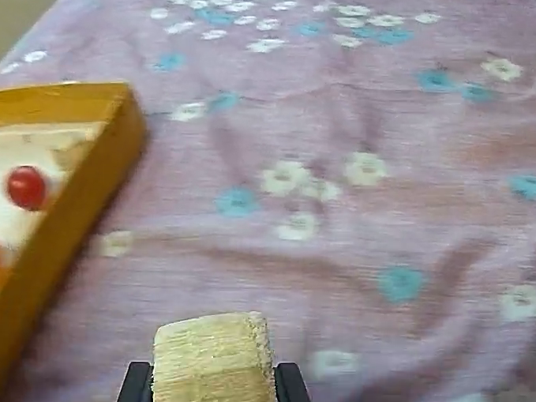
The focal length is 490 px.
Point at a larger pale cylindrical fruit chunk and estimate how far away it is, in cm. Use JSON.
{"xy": [213, 363], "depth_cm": 10.1}
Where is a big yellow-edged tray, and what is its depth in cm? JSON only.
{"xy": [99, 174], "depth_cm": 28.5}
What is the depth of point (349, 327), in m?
0.198
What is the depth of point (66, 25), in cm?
53.0
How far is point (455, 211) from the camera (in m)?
0.212
